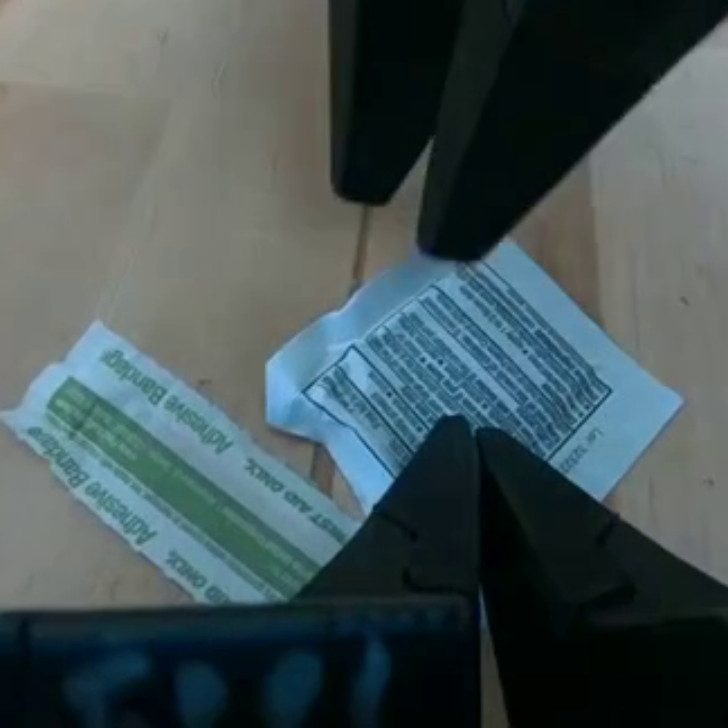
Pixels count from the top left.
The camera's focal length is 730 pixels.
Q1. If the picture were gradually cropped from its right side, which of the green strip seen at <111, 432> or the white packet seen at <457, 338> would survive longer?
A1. The green strip.

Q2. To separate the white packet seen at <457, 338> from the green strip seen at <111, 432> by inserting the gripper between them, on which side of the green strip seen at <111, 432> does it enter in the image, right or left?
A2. Right.

